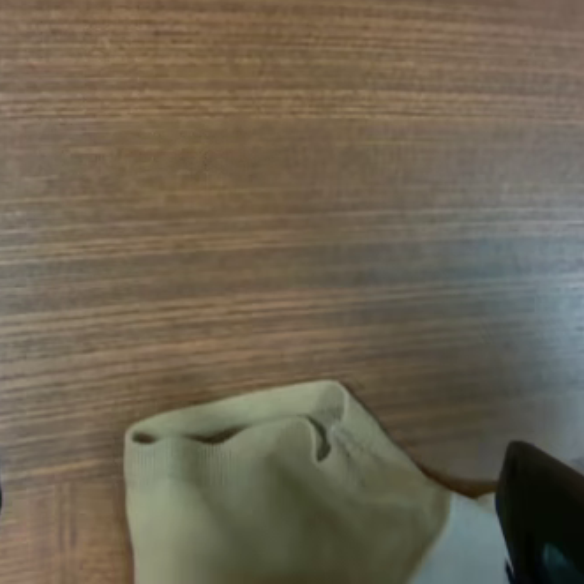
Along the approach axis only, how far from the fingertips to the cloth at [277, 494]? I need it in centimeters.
Close to 5.6 centimeters.
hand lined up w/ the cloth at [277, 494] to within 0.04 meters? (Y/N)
N
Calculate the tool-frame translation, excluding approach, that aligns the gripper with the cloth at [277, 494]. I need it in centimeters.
Move 0.8 centimeters to the right and 6.7 centimeters down.
